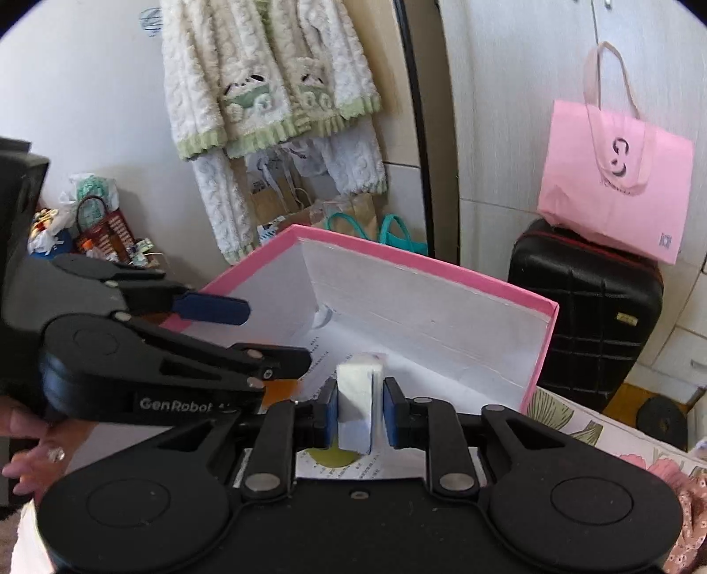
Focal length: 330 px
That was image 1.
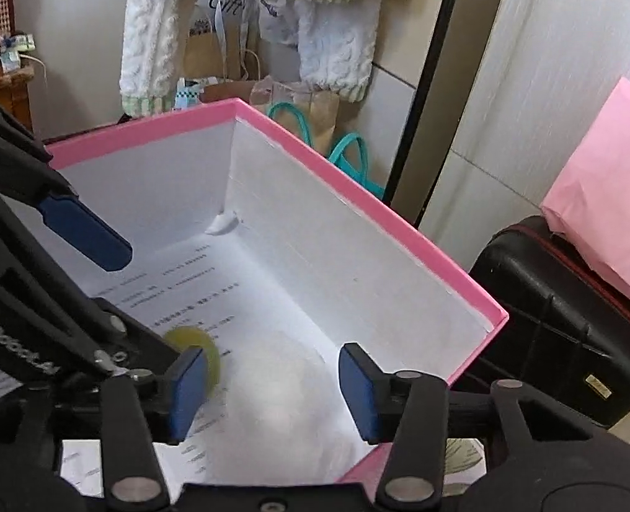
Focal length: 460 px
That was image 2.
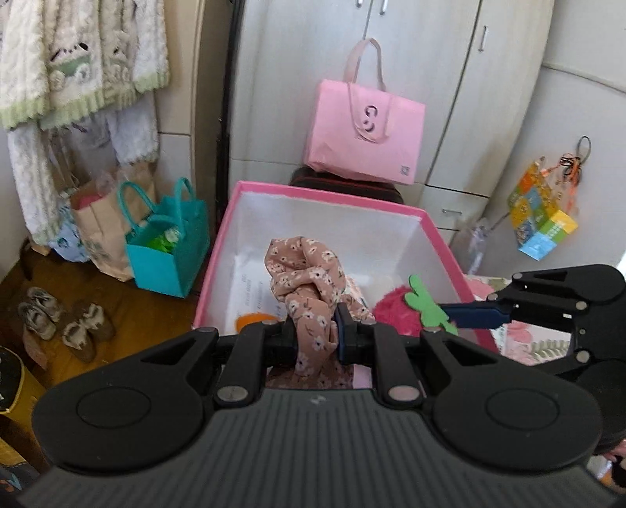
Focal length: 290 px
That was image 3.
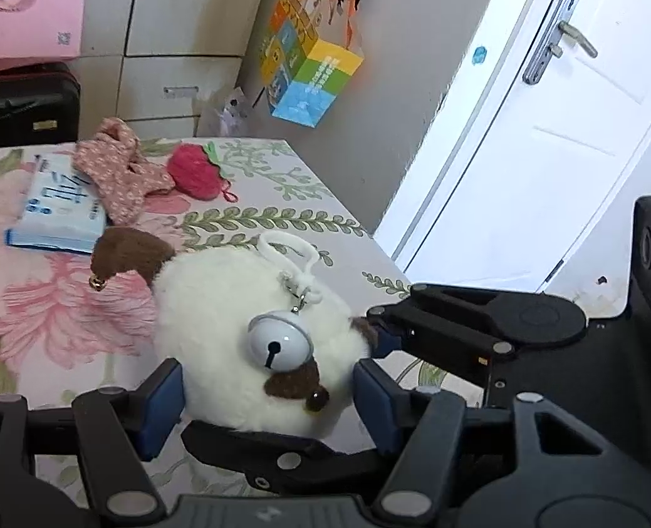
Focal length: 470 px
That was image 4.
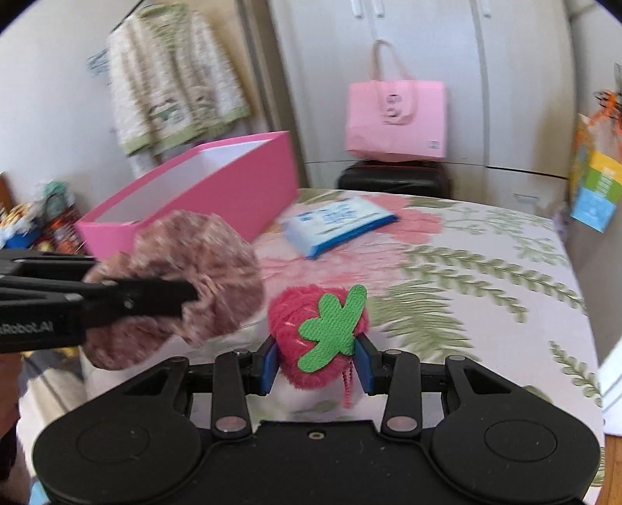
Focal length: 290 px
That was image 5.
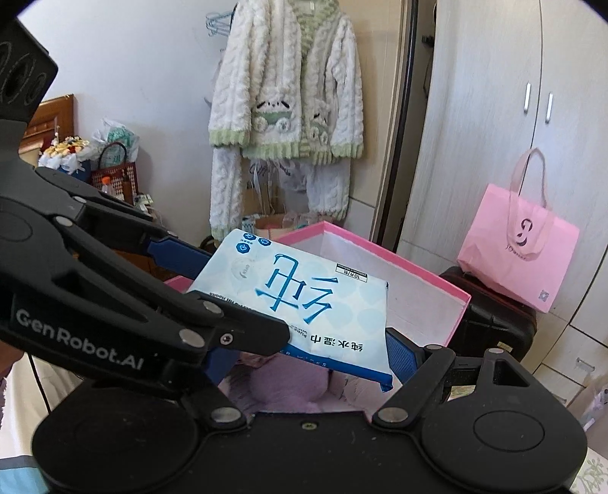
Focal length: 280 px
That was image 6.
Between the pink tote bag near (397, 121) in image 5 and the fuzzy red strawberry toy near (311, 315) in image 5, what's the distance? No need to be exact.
842 millimetres
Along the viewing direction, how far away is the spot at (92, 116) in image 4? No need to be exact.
1039 millimetres
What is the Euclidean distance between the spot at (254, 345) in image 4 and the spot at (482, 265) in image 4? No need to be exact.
1186 millimetres
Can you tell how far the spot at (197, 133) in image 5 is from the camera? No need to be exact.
963 millimetres
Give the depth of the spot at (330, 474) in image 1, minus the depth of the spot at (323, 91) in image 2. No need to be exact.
-841 millimetres
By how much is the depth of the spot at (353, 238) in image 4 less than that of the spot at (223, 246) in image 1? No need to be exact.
374 millimetres
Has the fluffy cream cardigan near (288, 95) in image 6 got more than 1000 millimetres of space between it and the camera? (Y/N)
N
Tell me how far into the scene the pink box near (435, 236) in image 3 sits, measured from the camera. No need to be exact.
284 millimetres
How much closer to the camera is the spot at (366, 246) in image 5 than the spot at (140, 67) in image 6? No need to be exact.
533 millimetres
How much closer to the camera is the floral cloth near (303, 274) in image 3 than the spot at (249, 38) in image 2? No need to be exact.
1206 millimetres
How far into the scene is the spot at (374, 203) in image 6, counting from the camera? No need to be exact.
1138 millimetres
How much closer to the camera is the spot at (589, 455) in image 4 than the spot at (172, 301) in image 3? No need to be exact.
944 millimetres
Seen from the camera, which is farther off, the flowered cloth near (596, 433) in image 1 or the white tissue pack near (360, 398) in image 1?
The flowered cloth
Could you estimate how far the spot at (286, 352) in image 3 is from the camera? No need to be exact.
95 millimetres
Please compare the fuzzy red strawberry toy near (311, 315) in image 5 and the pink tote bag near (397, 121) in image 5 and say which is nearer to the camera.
The fuzzy red strawberry toy
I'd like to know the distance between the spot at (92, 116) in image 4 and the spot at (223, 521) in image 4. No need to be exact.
1210 millimetres
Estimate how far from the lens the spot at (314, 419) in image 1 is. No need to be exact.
95 millimetres
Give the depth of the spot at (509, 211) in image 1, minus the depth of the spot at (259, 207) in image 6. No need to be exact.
-706 millimetres
